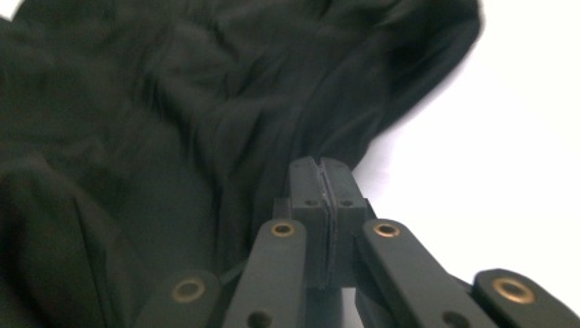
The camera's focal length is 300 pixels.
Q1. How distant is the point at [550, 69] from the point at [551, 33], in centimetres?
A1. 3 centimetres.

Q2. How far into the scene is the point at [405, 250], counting from the camera, in centimetres?
A2. 6 centimetres.

Q3. how far apart the point at [551, 134] and the point at [171, 207]
In centimetres, please.
A3. 20 centimetres.

Q4. From where this photo was taken, how far away is the point at [534, 47], in centimetres?
A4. 18 centimetres.

Q5. Please identify which of the point at [551, 134] and the point at [551, 33] is nearest the camera.
A5. The point at [551, 134].

Q6. How far is the point at [534, 47] located from the point at [405, 250], in centimetres?
A6. 19 centimetres.

Q7. Give the depth of the point at [171, 207] relative to the camera. In centimetres, please.
A7. 16 centimetres.

Q8. What distance separates the point at [550, 69] from the camera, in centimetres?
A8. 17 centimetres.

